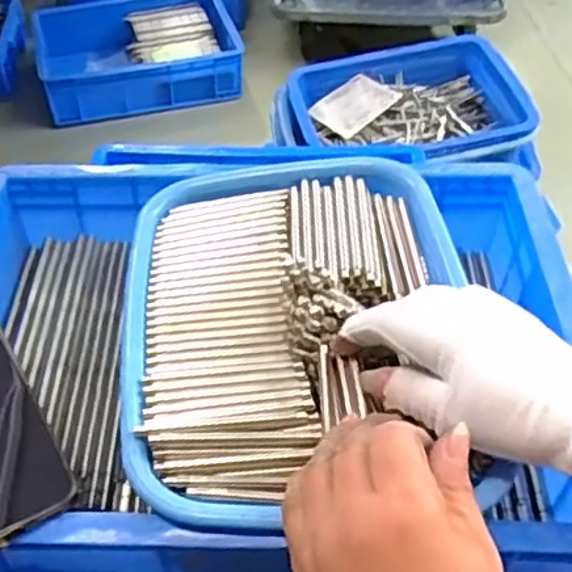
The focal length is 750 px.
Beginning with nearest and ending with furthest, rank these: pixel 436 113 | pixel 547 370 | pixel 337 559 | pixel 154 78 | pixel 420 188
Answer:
pixel 337 559
pixel 547 370
pixel 420 188
pixel 436 113
pixel 154 78

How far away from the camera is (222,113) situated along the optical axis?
5.123 ft

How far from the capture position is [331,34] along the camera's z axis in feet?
5.397

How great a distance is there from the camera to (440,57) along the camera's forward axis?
1.149 meters

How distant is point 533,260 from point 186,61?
1105mm

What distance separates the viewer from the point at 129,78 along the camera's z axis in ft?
4.780

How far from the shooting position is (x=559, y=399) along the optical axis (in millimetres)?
345

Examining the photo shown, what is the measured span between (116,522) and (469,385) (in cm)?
18.7

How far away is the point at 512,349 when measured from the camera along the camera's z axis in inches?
14.80

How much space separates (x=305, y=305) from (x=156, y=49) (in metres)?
1.241

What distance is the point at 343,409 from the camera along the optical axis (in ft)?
1.355

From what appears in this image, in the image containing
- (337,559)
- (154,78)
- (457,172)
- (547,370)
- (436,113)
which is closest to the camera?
(337,559)

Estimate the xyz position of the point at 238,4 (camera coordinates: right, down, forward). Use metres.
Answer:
(-0.106, -0.615, 1.680)

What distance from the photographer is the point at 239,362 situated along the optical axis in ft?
1.456

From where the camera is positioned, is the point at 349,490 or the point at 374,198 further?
the point at 374,198

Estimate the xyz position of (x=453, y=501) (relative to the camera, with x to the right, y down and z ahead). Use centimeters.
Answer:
(7.2, 9.3, 32.6)

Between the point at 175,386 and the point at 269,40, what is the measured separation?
4.578ft

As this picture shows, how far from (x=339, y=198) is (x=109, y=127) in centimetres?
104.6

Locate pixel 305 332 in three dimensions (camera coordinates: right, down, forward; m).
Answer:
(0.011, 0.028, 0.447)

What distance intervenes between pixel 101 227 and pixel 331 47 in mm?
1188

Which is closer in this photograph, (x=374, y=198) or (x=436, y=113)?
(x=374, y=198)

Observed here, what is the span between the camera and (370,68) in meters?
1.134

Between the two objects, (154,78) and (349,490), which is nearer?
(349,490)
